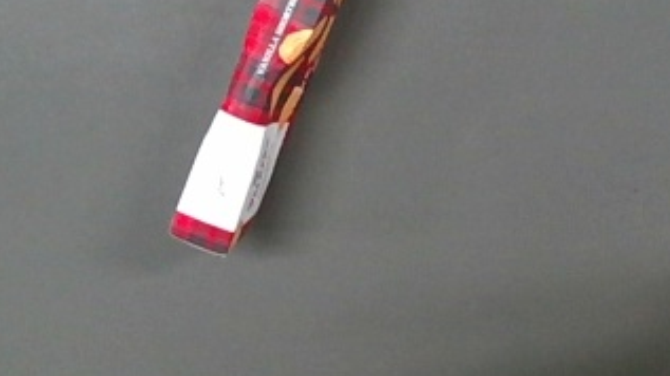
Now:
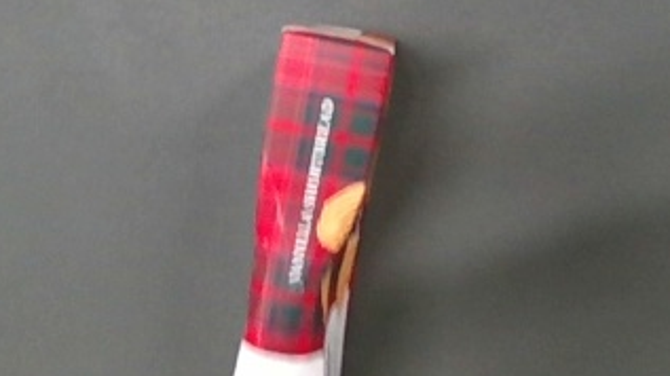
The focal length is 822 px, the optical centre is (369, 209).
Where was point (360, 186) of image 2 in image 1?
[310, 31]
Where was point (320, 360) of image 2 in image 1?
[262, 133]
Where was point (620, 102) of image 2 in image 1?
[485, 46]
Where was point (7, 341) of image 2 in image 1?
[54, 110]
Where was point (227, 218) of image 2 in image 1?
[221, 61]
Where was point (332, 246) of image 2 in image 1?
[287, 60]
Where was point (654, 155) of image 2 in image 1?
[499, 84]
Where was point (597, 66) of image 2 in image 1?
[475, 19]
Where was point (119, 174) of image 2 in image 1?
[158, 16]
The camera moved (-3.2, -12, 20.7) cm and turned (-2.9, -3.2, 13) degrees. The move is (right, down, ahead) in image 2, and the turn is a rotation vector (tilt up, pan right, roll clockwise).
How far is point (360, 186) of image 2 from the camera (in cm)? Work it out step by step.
Same point in image 1: (310, 31)
Lens distortion: small
Corrected for the turn = (310, 31) rotated by (2.9, 3.2, -13) degrees = (312, 1)
Shift in y = 1 - 186 = -185 px
Pixels from centre = 1 - 209 = -208 px
Depth = (focal length * move down - pixels from centre * move ahead) / shift = (822 * (-12) - (-208) * 20.7) / (-185) = (-9864 - (-4305.6)) / (-185) = -5558.4 / (-185) = 30.0 cm
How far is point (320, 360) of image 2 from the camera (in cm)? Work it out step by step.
Same point in image 1: (262, 133)
Lens distortion: small
Corrected for the turn = (262, 133) rotated by (2.9, 3.2, -13) degrees = (289, 113)
Shift in y = 113 - 360 = -247 px
Pixels from centre = 113 - 209 = -96 px
Depth = (focal length * move down - pixels from centre * move ahead) / shift = (822 * (-12) - (-96) * 20.7) / (-247) = (-9864 - (-1987.2)) / (-247) = -7876.8 / (-247) = 31.9 cm
